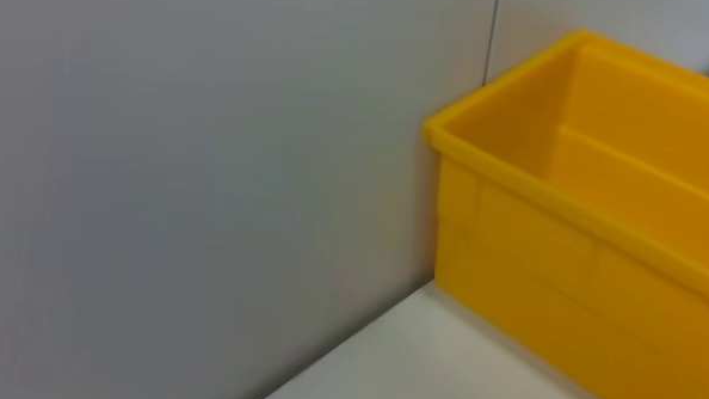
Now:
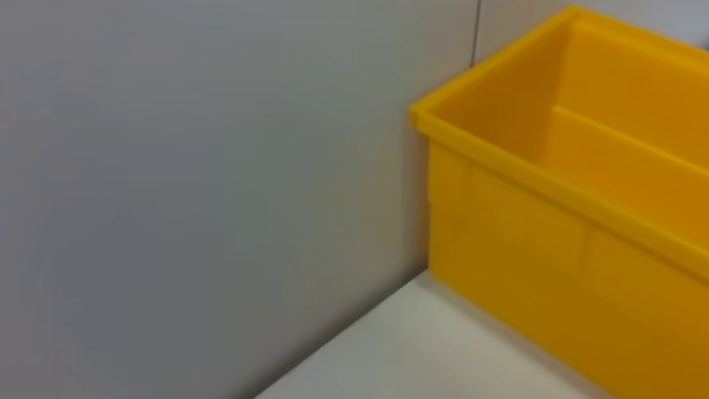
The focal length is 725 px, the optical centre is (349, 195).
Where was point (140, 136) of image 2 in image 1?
[173, 144]
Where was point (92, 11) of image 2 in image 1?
[138, 25]
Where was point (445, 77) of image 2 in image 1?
[459, 95]
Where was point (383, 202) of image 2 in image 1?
[394, 214]
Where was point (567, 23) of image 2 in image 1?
[575, 47]
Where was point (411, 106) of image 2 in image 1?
[425, 122]
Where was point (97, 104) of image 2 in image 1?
[137, 112]
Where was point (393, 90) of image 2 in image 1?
[409, 106]
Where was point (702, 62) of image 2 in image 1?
[705, 89]
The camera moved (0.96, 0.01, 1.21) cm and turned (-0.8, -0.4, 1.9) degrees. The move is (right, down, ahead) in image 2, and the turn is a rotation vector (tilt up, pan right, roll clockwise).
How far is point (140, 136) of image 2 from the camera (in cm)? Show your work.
Match in image 1: (173, 144)
Lens distortion: small
With the camera's turn undone = (173, 144) rotated by (0.8, 0.4, -1.9) degrees = (176, 140)
Parallax in x = 176 - 140 = 36 px
Pixels from centre = 176 - 349 = -173 px
Depth = (focal length × move right - pixels from centre × move ahead) / parallax = (725 × 0.96 - (-173) × 1.21) / 36 = (696 - (-209.33)) / 36 = 905.33 / 36 = 25.1 cm
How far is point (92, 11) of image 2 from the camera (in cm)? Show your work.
Match in image 1: (138, 25)
Lens distortion: small
With the camera's turn undone = (138, 25) rotated by (0.8, 0.4, -1.9) degrees = (137, 22)
Parallax in x = 137 - 92 = 45 px
Pixels from centre = 137 - 349 = -212 px
Depth = (focal length × move right - pixels from centre × move ahead) / parallax = (725 × 0.96 - (-212) × 1.21) / 45 = (696 - (-256.52)) / 45 = 952.52 / 45 = 21.2 cm
